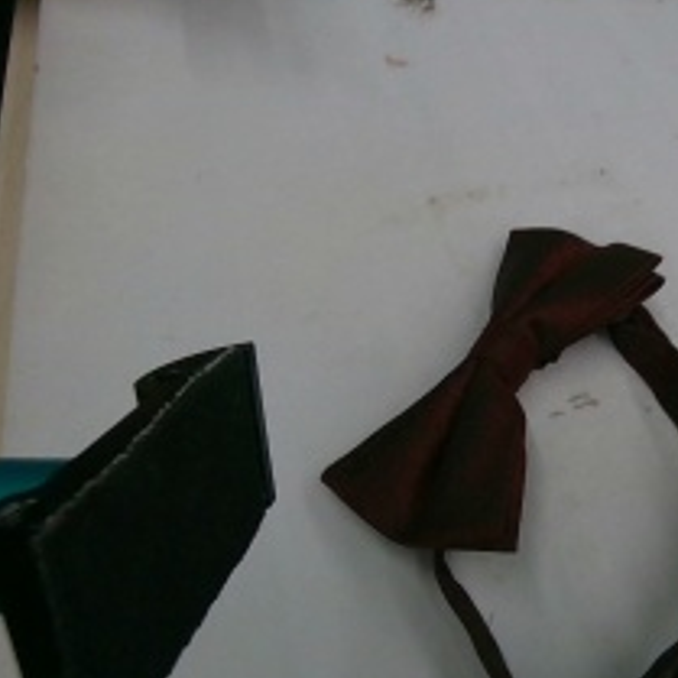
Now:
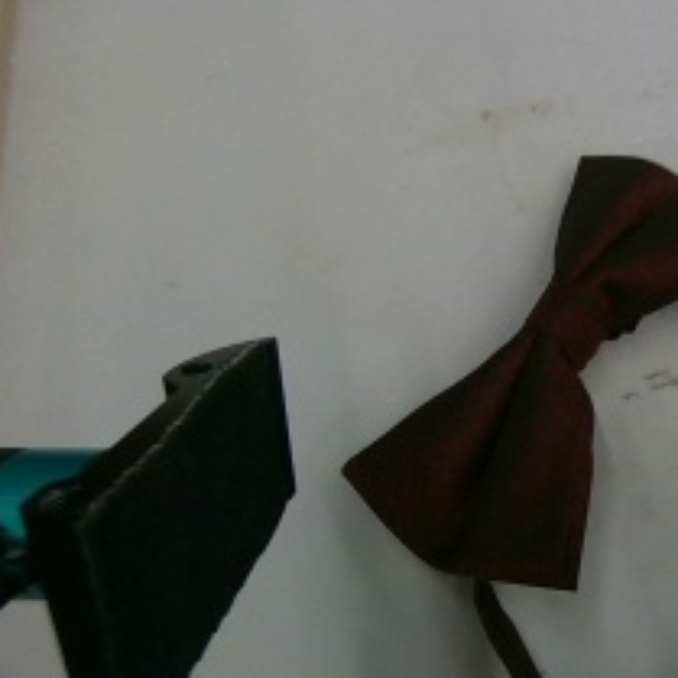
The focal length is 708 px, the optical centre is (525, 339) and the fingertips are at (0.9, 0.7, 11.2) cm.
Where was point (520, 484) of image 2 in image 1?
[468, 473]
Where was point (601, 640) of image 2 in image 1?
[539, 605]
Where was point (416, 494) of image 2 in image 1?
[384, 488]
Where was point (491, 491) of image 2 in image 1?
[445, 480]
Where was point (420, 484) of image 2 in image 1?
[387, 480]
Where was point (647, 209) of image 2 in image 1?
[564, 266]
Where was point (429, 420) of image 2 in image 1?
[393, 432]
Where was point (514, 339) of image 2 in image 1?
[460, 365]
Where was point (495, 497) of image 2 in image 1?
[448, 484]
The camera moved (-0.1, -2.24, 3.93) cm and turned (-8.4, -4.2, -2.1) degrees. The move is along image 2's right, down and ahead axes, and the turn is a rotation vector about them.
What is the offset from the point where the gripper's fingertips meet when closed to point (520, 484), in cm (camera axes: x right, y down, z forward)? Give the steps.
Same point in image 1: (468, 473)
Lens distortion: small
Corrected for the turn = (468, 473) rotated by (8.4, 4.2, 2.1) degrees = (518, 366)
Disparity in y = 366 - 484 = -118 px
Pixels from centre = 366 - 339 = 27 px
Depth = (focal length × move down - pixels from centre × move ahead) / disparity = (708 × (-2.24) - 27 × 3.93) / (-118) = (-1585.92 - 106.11) / (-118) = -1692.03 / (-118) = 14.3 cm
Right of the camera = (x - centre x) × depth / focal length = (520 - 525) × 14.3 / 708 = -0.1 cm
Down from the camera = (y - centre y) × depth / focal length = (484 - 339) × 14.3 / 708 = 2.9 cm
Offset = (right, down, depth) - fingertips = (-0.1, 2.9, 14.3) - (0.9, 0.7, 11.2) = (-1.0, 2.2, 3.1) cm
Between the fingers? no
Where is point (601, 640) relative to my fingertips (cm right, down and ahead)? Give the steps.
Same point in image 1: (539, 605)
Lens distortion: small
Corrected for the turn = (539, 605) rotated by (8.4, 4.2, 2.1) degrees = (582, 494)
Disparity in y = 494 - 640 = -146 px
Pixels from centre = 494 - 339 = 155 px
Depth = (focal length × move down - pixels from centre × move ahead) / disparity = (708 × (-2.24) - 155 × 3.93) / (-146) = (-1585.92 - 609.15) / (-146) = -2195.07 / (-146) = 15.0 cm
Right of the camera = (x - centre x) × depth / focal length = (601 - 525) × 15.0 / 708 = 1.6 cm
Down from the camera = (y - centre y) × depth / focal length = (640 - 339) × 15.0 / 708 = 6.4 cm
Offset = (right, down, depth) - fingertips = (1.6, 6.4, 15.0) - (0.9, 0.7, 11.2) = (0.7, 5.7, 3.8) cm
Between the fingers? no
